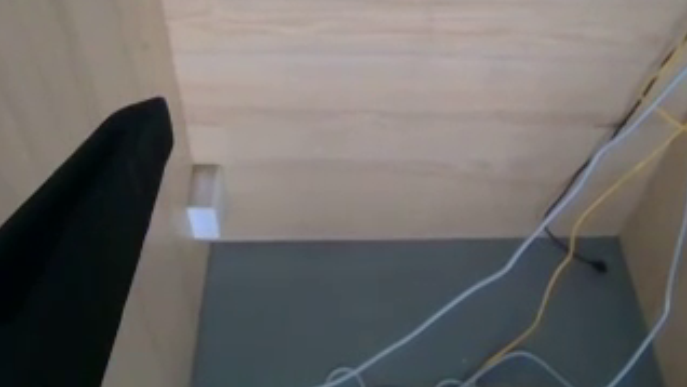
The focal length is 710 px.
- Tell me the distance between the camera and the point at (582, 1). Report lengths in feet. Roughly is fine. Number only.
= 3
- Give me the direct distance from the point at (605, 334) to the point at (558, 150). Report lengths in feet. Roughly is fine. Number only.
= 1
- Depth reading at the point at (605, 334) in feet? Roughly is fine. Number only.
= 4
